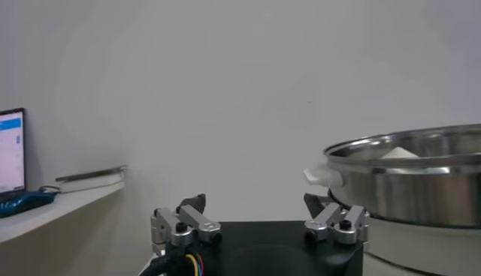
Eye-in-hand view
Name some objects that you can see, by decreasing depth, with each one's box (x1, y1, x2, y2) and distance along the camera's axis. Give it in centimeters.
1. laptop: [0, 108, 26, 200]; 62.4 cm
2. white object: [59, 173, 123, 194]; 59.2 cm
3. grey flat device: [56, 165, 127, 182]; 58.9 cm
4. blue computer mouse: [0, 191, 56, 218]; 45.0 cm
5. white object: [380, 147, 419, 159]; 40.5 cm
6. white object: [0, 181, 124, 243]; 35.8 cm
7. white object: [304, 164, 343, 188]; 34.8 cm
8. white object: [367, 218, 481, 276]; 24.7 cm
9. stainless steel pot: [306, 124, 481, 228]; 24.0 cm

